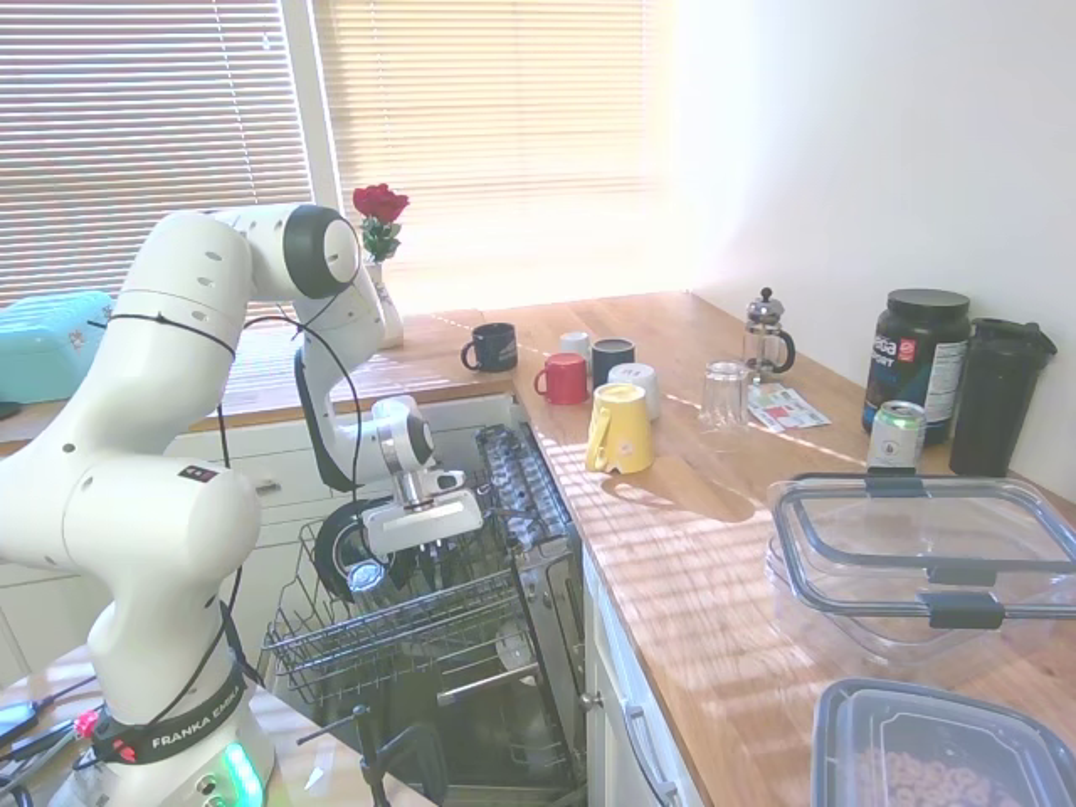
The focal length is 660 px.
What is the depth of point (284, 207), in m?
0.714
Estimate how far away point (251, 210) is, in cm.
71.6
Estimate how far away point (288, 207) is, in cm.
71.4
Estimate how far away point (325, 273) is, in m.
0.703
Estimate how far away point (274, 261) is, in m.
0.700
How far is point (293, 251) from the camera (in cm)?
69.0
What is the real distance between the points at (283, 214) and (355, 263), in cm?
8.8
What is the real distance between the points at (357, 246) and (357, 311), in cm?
13.9
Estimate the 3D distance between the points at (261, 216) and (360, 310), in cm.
18.2
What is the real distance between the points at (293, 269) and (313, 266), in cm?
2.4
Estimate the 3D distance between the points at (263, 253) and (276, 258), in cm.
1.6
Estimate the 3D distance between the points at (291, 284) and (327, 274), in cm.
4.4
